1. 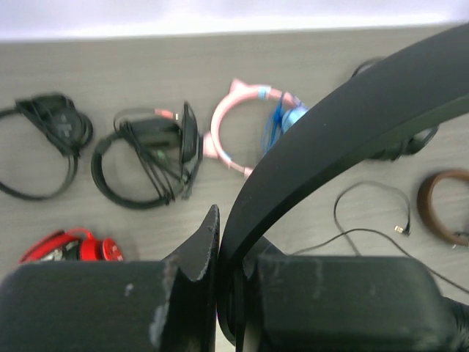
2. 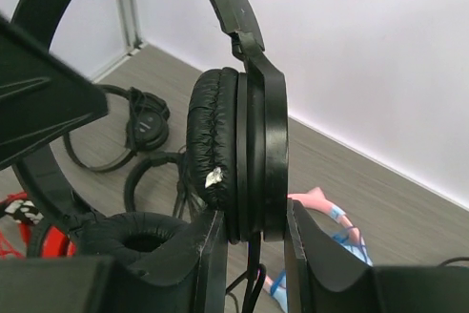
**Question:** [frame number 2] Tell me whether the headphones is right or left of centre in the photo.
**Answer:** left

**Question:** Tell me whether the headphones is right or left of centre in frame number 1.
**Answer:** left

